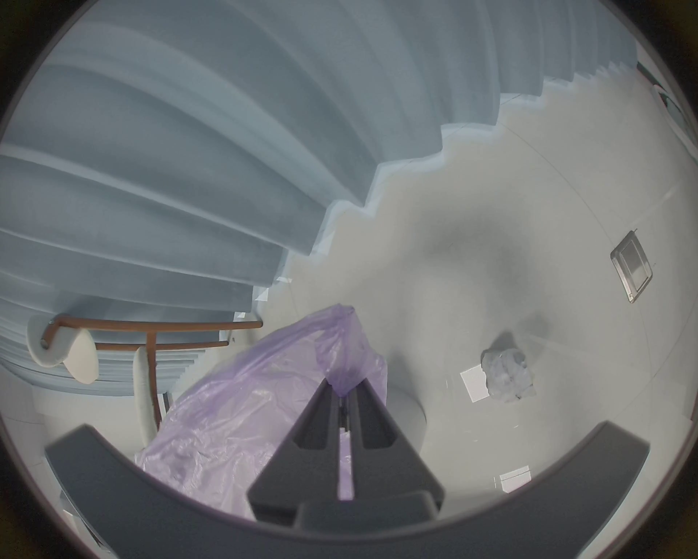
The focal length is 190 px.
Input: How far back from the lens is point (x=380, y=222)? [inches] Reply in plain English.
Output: The estimated depth of point (x=380, y=222) from the camera is 18.5 in.
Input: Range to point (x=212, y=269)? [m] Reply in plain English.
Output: Point (x=212, y=269) lies at roughly 0.442 m from the camera.
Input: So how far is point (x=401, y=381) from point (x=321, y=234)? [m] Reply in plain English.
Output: The Euclidean distance from point (x=401, y=381) to point (x=321, y=234) measures 0.455 m.
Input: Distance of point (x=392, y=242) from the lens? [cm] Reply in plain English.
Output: Along the camera's viewing axis, point (x=392, y=242) is 44.4 cm out.
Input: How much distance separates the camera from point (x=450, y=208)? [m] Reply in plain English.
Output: The camera sees point (x=450, y=208) at a depth of 0.376 m.
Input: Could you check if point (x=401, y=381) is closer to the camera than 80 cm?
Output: yes
